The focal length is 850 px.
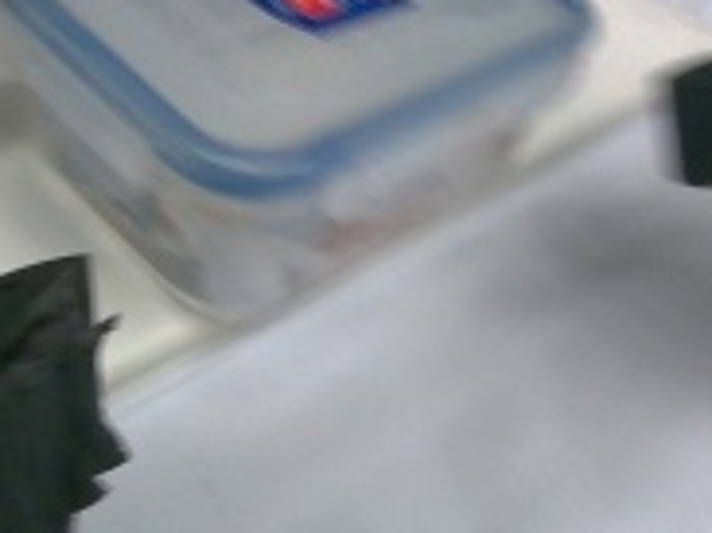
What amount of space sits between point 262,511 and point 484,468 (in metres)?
0.052

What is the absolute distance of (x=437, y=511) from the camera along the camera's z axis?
0.181 m

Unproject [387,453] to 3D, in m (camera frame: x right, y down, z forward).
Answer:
(0.007, 0.042, 0.188)

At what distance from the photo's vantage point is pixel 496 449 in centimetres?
19.5

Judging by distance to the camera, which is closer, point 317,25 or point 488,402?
point 317,25

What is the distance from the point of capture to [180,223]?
0.165 meters

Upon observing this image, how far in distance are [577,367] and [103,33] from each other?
5.44 inches

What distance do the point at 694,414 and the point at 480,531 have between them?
0.071 meters

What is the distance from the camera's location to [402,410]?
0.197 m

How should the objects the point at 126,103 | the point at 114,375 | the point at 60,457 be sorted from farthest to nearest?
the point at 114,375, the point at 126,103, the point at 60,457

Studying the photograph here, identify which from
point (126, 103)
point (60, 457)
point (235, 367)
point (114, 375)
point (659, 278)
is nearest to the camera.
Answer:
point (60, 457)

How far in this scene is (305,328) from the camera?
0.678ft

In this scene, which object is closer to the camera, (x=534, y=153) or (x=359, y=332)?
(x=359, y=332)

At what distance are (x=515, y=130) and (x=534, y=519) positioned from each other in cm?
9.5

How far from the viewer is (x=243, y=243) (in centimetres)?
16.6

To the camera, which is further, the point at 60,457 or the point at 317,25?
the point at 317,25

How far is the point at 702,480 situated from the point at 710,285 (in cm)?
7.0

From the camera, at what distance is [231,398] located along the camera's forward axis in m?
0.189

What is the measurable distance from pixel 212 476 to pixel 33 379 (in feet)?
0.333

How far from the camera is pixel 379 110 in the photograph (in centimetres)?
16.7

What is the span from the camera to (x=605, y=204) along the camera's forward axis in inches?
10.43

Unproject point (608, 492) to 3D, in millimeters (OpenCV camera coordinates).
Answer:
(58, 52, 193)

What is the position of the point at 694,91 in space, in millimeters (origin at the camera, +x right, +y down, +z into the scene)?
(66, -34, 165)
